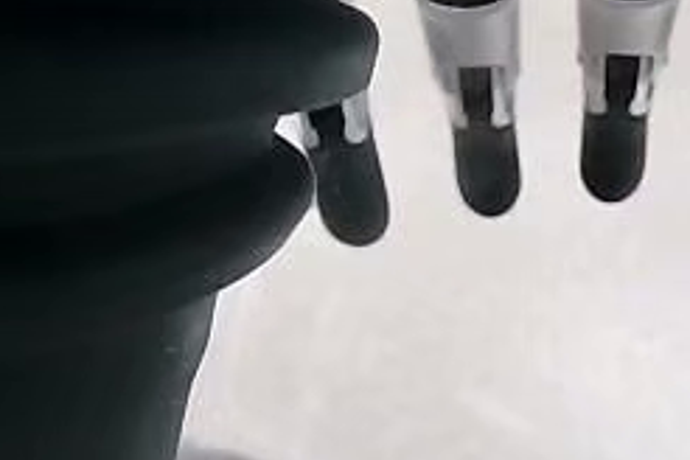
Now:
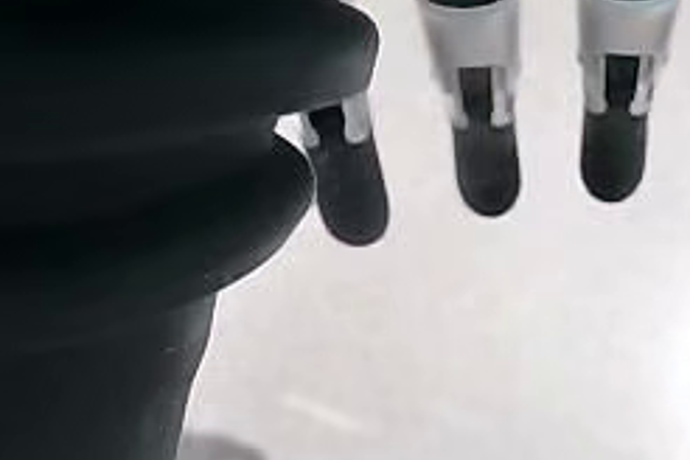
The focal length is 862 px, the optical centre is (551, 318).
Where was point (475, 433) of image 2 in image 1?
out of view
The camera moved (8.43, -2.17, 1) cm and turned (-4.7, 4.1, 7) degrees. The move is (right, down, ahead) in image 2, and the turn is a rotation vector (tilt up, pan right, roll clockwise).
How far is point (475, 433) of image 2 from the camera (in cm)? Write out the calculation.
Match in image 1: out of view, so can't triangulate
Depth ≈ 53.6 cm
